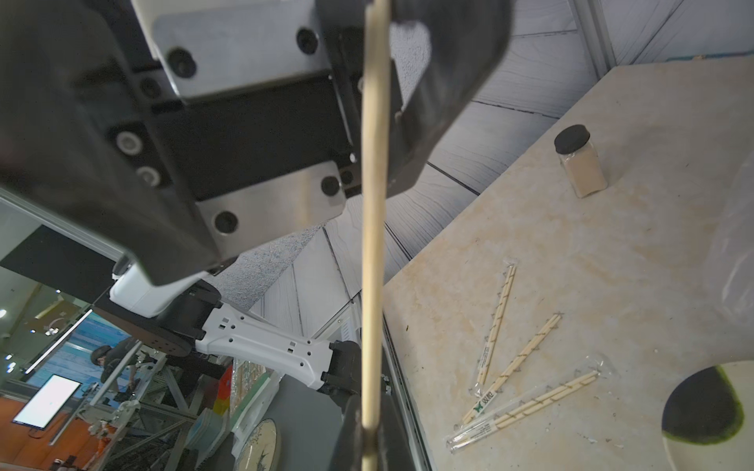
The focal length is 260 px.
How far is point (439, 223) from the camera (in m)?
0.690
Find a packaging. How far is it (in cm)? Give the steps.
Pixel: (595, 368)
Edges: (445, 440), (609, 362)
Size in the image = sqrt((609 - 445)^2 + (440 - 362)^2) = 182 px
Physical size ≈ 22.9 cm
Distance = focal length * physical size / size in the image = 260 * 22.9 / 182 = 32.7 cm
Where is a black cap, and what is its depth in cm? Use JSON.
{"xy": [571, 139], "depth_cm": 39.0}
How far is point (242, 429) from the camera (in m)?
0.697
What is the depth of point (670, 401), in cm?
24.7
